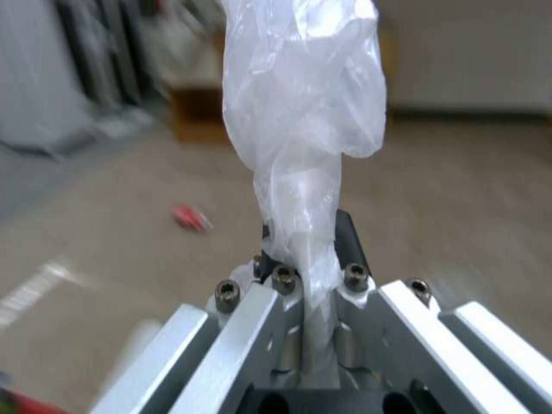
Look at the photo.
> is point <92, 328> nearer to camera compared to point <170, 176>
yes
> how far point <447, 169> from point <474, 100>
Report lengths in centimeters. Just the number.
56.5
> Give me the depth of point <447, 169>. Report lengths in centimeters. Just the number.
111.3
